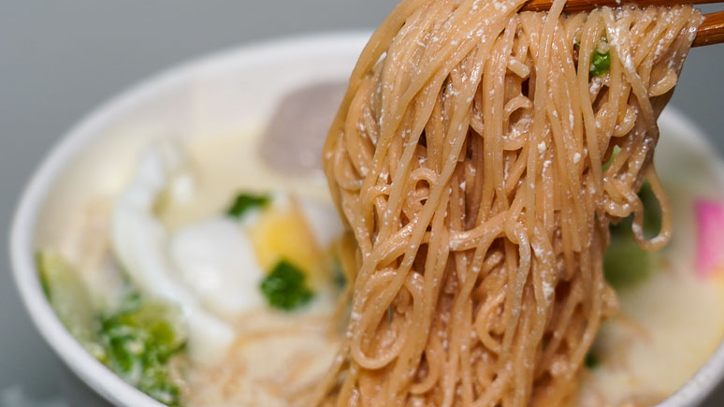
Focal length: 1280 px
<question>camera to the clump of noodles at (485, 206) distance pls
In cm, please.</question>
<answer>That's 24.2cm.</answer>
<question>Estimate the distance from the camera to the green vegetable at (117, 331). In cm, please.</question>
<answer>27.8cm from the camera.</answer>
<question>please estimate depth for the spot at pixel (374, 185)
In cm, please.</question>
<answer>Depth: 24.1cm.</answer>
<question>Distance of the spot at pixel (311, 61) from the lens? In cm, please.</question>
<answer>Approximately 34.9cm.</answer>
<question>What's the distance between the green vegetable at (117, 331) and the clump of noodles at (485, 206)? In cm, please.</question>
<answer>Around 9.1cm.</answer>
<question>What distance separates the spot at pixel (180, 393) from the camera? In cm, please.</question>
<answer>Its depth is about 27.0cm.</answer>
<question>Along the viewing direction, how far away is the spot at pixel (499, 206)? In cm, please.</question>
<answer>24.2cm from the camera.</answer>
